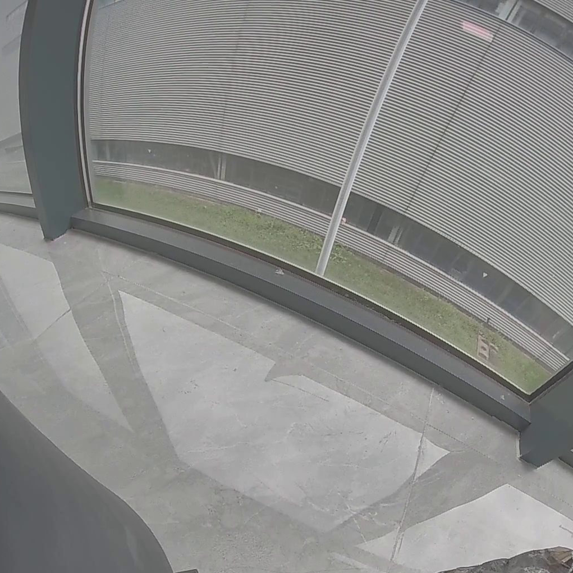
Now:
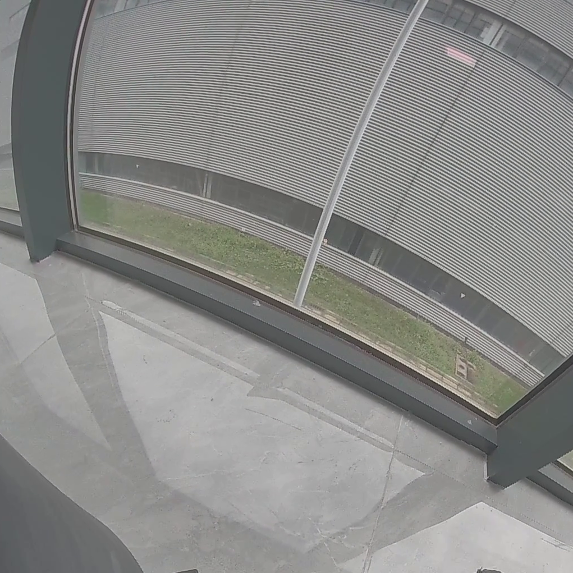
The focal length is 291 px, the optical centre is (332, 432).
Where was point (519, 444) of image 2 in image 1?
[554, 421]
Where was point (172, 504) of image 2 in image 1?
[194, 478]
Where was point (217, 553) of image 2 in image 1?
[241, 529]
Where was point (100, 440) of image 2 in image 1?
[118, 413]
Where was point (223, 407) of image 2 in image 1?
[247, 378]
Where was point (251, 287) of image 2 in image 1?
[273, 256]
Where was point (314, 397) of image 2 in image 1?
[341, 367]
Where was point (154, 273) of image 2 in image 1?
[172, 244]
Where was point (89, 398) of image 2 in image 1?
[106, 371]
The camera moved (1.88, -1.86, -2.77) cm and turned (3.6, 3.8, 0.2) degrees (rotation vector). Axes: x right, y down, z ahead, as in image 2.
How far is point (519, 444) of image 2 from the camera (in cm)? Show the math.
Match in image 1: (554, 421)
Lens distortion: too large to triangulate
Estimated depth ≈ 61.4 cm
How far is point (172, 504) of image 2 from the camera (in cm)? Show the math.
Match in image 1: (194, 478)
Lens distortion: too large to triangulate
Estimated depth ≈ 41.0 cm
